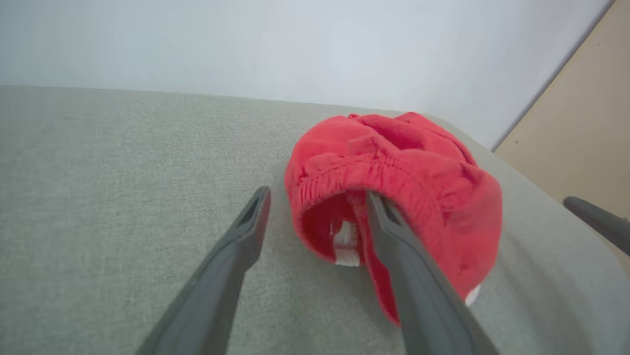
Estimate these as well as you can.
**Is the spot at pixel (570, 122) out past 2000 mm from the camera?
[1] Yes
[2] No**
2

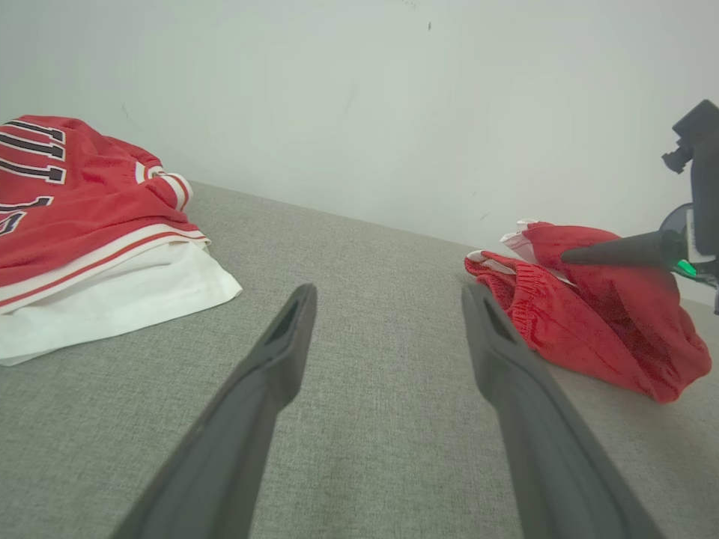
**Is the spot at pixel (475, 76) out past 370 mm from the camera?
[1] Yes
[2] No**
1

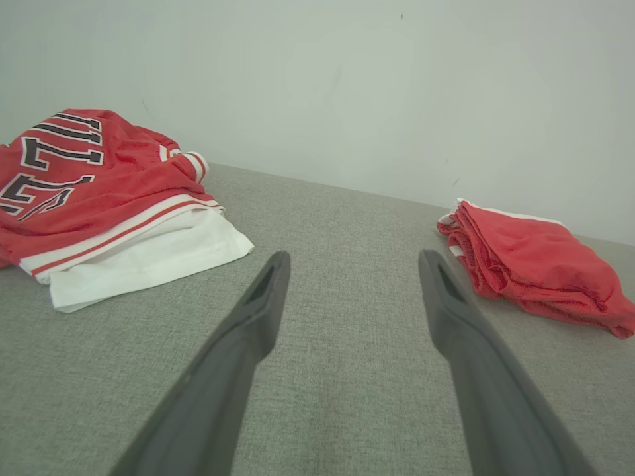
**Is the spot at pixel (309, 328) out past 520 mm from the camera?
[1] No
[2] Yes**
1

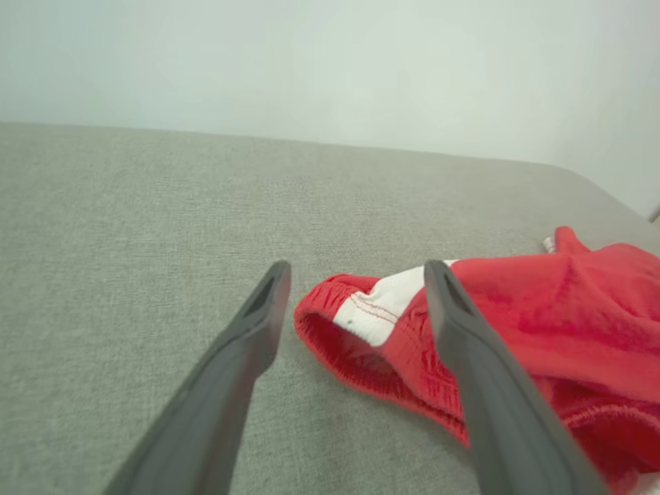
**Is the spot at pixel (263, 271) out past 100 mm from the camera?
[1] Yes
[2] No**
1

